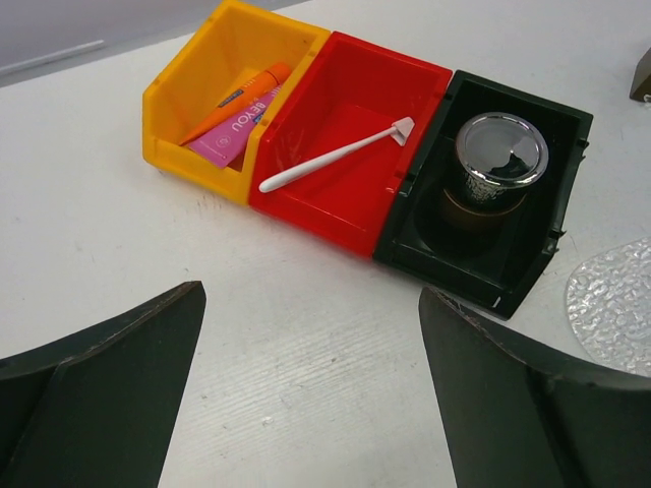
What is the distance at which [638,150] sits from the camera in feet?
1.322

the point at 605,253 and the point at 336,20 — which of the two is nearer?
the point at 605,253

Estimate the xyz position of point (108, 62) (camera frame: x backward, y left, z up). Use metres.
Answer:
(-0.476, 0.259, 0.224)

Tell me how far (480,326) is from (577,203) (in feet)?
1.165

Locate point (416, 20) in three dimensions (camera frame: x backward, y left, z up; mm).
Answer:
(-486, -114, 280)

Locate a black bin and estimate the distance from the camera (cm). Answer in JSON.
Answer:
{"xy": [488, 202], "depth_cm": 28.7}

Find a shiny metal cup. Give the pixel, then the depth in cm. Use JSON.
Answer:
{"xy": [498, 151], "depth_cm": 27.8}

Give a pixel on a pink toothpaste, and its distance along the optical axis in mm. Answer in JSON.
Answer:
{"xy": [238, 128], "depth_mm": 376}

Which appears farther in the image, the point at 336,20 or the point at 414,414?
the point at 336,20

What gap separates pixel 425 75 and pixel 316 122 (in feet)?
0.366

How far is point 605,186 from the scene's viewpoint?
0.389 meters

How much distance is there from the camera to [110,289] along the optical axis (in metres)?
0.366

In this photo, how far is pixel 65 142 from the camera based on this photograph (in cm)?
43.2

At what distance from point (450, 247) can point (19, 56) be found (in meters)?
0.558

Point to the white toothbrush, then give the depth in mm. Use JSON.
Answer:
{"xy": [336, 156], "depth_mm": 371}

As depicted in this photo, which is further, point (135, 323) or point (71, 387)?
point (135, 323)

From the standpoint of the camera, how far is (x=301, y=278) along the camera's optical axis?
1.194 feet

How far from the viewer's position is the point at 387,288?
0.357 m

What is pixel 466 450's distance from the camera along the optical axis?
10.0cm

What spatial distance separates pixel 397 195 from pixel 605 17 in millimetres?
407

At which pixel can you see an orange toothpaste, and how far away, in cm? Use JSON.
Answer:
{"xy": [249, 90], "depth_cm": 40.1}

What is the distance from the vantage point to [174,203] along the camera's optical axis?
1.306 ft
